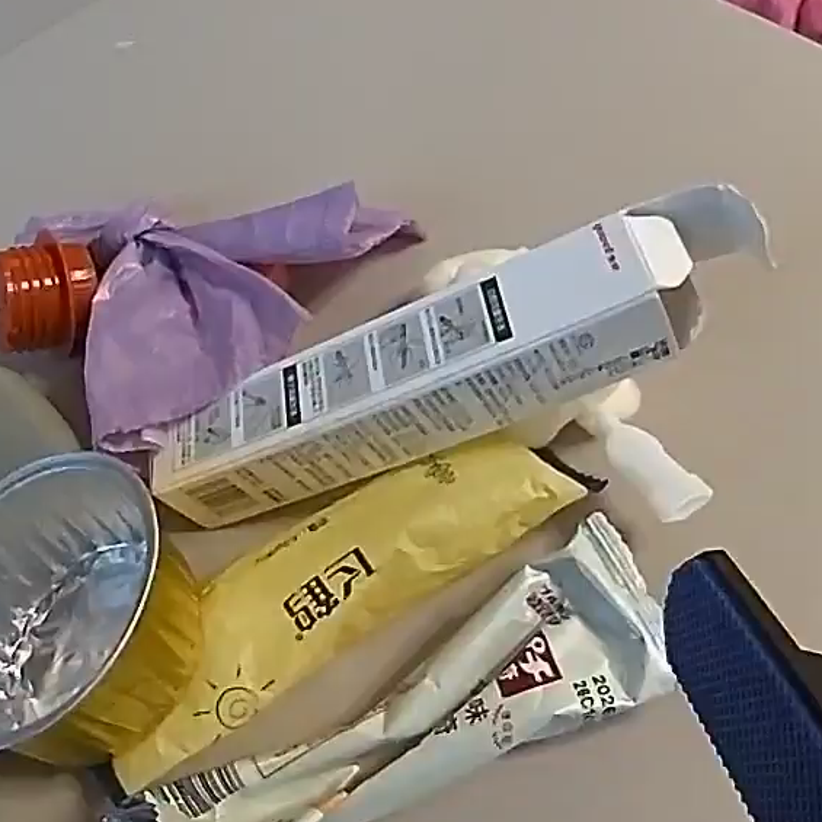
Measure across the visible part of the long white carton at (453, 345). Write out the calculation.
Actual size ≈ 3.7 cm
Endpoints: (433, 296), (490, 431)
Apparent size = √((490 - 433)² + (431 - 296)²) = 147 px
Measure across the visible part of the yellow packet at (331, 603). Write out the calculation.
Actual size ≈ 3.3 cm
Endpoints: (285, 534), (356, 641)
Apparent size = √((356 - 285)² + (641 - 534)²) = 128 px
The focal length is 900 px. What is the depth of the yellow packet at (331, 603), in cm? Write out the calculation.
Distance = focal length · actual size / apparent size = 900 · 3.3 / 128 = 23.2 cm
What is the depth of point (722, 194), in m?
0.192
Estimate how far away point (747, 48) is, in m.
0.353
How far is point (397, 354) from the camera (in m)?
0.219
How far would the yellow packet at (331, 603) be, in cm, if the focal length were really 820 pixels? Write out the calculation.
Distance = focal length · actual size / apparent size = 820 · 3.3 / 128 = 21.1 cm
